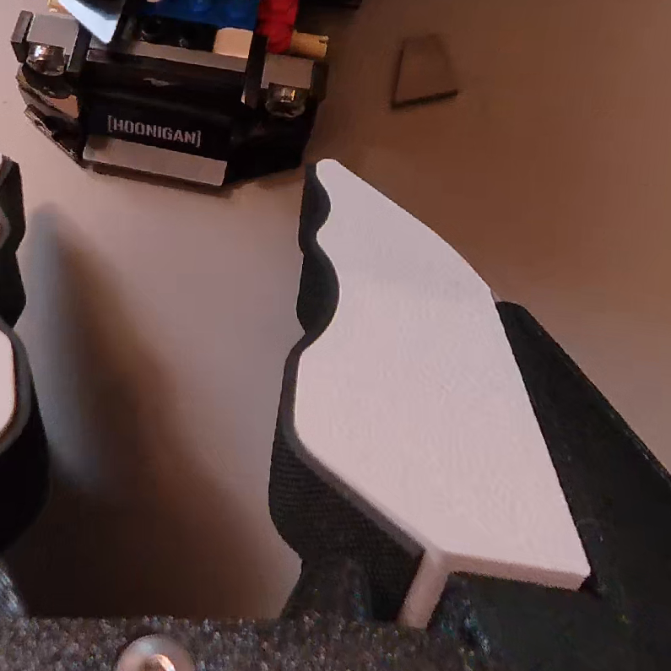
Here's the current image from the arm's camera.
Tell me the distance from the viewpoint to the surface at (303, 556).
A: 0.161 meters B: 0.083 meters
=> B
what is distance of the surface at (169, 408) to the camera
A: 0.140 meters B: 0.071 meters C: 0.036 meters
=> A
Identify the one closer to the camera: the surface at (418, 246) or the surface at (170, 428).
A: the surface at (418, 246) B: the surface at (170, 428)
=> A
